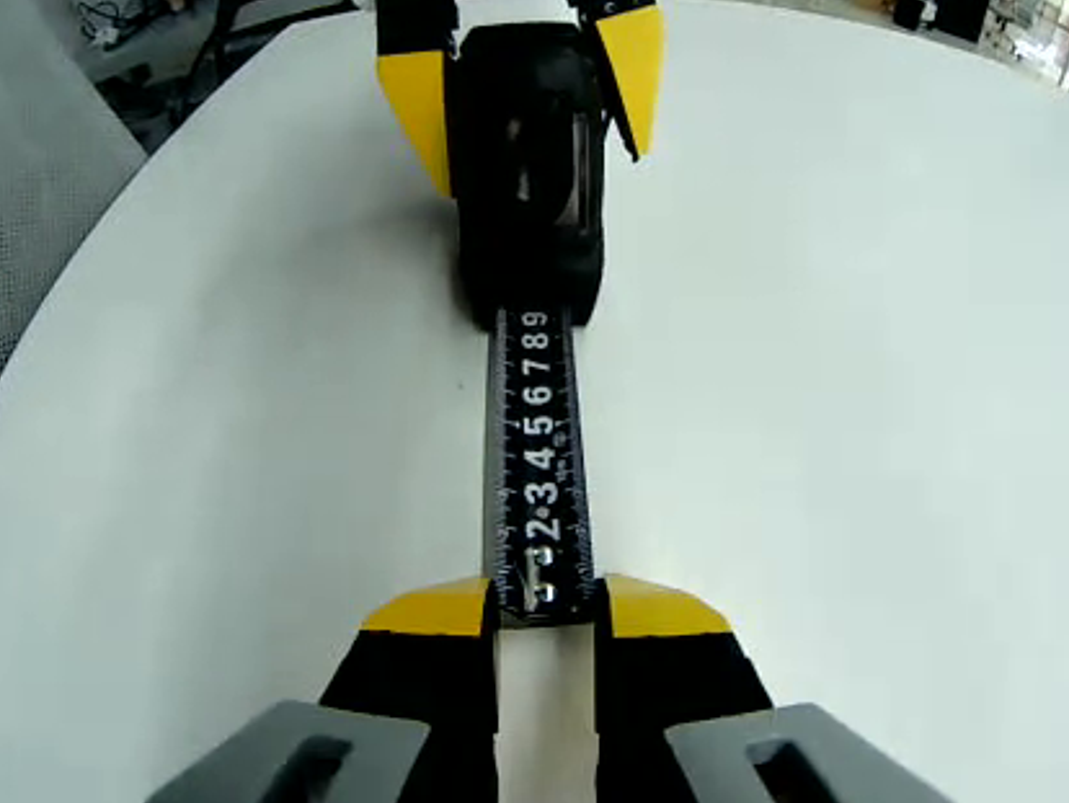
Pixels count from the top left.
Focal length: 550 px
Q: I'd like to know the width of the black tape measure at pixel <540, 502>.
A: 0.023 metres
